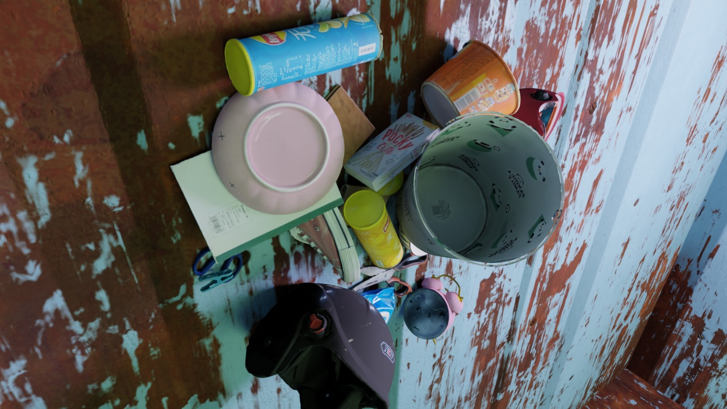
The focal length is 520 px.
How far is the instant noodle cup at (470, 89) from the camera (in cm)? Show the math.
Opposite edges: (420, 89), (519, 90)
Physical span ≈ 17.1 cm
Apparent span = √((519 - 420)² + (90 - 89)²) = 99 px
Depth = focal length × physical span / apparent span = 520 × 17.1 / 99 = 89.8 cm
